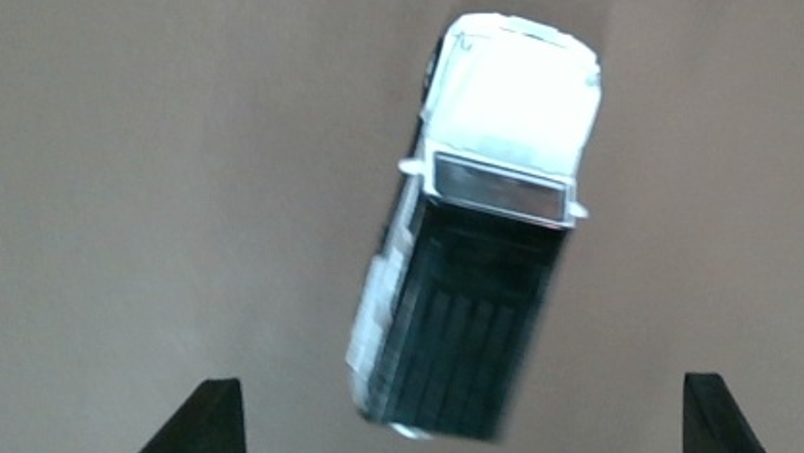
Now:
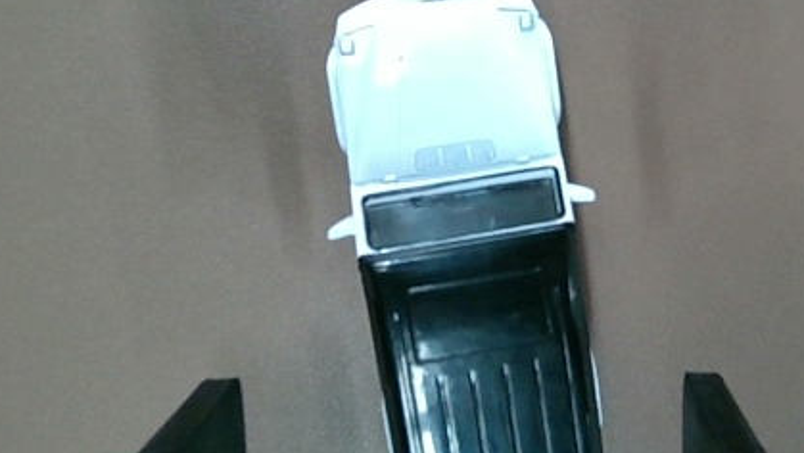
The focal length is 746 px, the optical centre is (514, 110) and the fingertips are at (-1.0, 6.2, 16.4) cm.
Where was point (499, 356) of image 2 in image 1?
[484, 294]
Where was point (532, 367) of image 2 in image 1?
[500, 309]
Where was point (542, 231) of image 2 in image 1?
[545, 225]
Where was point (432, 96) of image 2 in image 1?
[508, 103]
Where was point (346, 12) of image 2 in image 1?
[470, 16]
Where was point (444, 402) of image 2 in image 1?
[432, 307]
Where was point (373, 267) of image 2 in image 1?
[429, 202]
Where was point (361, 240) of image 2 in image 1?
[429, 182]
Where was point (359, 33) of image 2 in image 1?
[478, 39]
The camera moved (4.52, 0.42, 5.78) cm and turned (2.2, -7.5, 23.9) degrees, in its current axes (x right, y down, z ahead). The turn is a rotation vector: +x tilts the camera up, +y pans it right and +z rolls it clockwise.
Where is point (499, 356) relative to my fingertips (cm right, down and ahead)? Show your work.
Same point in image 1: (484, 294)
Lens distortion: small
With the camera's turn undone = (484, 294) rotated by (-2.2, 7.5, -23.9) degrees = (664, 302)
Shift in x = 664 − 499 = 165 px
Pixels from centre = 664 − 514 = 150 px
Depth = (focal length × move right − pixels from centre × move ahead) / shift = (746 × 4.52 − 150 × 5.78) / 165 = (3371.92 − 867) / 165 = 2504.92 / 165 = 15.2 cm
Right of the camera = (x − centre x) × depth / focal length = (499 − 514) × 15.2 / 746 = -0.3 cm
Down from the camera = (y − centre y) × depth / focal length = (356 − 110) × 15.2 / 746 = 5.0 cm
From the fingertips = (right, down, depth) − fingertips = (-0.3, 5.0, 15.2) − (-1.0, 6.2, 16.4) = (0.7, -1.2, -1.2) cm
Between the fingers? maybe
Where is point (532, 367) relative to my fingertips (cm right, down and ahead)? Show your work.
Same point in image 1: (500, 309)
Lens distortion: small
With the camera's turn undone = (500, 309) rotated by (-2.2, 7.5, -23.9) degrees = (686, 310)
Shift in x = 686 − 532 = 154 px
Pixels from centre = 686 − 514 = 172 px
Depth = (focal length × move right − pixels from centre × move ahead) / shift = (746 × 4.52 − 172 × 5.78) / 154 = (3371.92 − 994.16) / 154 = 2377.76 / 154 = 15.4 cm
Right of the camera = (x − centre x) × depth / focal length = (532 − 514) × 15.4 / 746 = 0.4 cm
Down from the camera = (y − centre y) × depth / focal length = (367 − 110) × 15.4 / 746 = 5.3 cm
From the fingertips = (right, down, depth) − fingertips = (0.4, 5.3, 15.4) − (-1.0, 6.2, 16.4) = (1.4, -0.9, -1.0) cm
Between the fingers? yes
